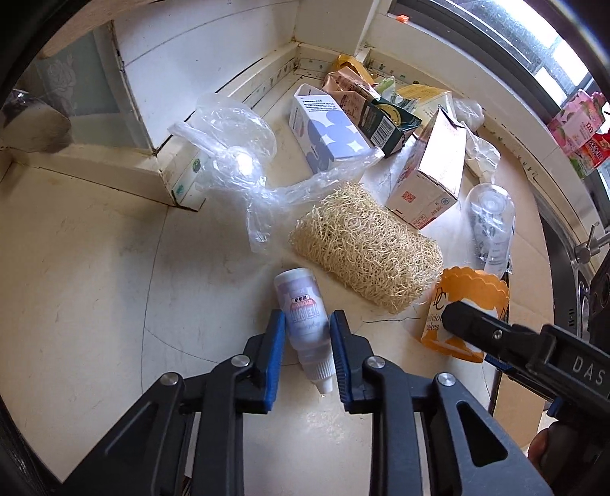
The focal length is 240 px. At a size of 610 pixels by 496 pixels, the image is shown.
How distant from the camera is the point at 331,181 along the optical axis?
13.4 cm

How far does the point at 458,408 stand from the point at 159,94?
20.4 centimetres

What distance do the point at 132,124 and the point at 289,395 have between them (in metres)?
0.19

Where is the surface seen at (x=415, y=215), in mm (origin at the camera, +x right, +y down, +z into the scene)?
(88, -34, 169)

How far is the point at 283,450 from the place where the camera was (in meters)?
0.11

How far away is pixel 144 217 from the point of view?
148mm

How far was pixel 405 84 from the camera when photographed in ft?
0.95

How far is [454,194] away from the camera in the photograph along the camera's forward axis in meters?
0.13

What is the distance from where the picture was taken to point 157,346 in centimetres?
12.2

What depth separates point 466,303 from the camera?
0.366ft

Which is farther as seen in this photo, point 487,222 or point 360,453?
point 487,222

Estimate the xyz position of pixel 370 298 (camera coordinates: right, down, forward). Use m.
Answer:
(0.039, 0.023, 0.134)

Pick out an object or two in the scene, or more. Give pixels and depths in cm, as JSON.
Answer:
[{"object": "loofah sponge", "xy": [365, 248], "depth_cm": 12.1}, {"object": "small white bottle", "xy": [305, 320], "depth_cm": 11.8}]

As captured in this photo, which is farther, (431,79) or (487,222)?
(431,79)

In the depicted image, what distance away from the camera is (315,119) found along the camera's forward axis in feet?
0.52

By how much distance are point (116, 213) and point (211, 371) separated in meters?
0.16

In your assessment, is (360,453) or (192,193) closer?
(360,453)

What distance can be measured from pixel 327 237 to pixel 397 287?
0.05 m
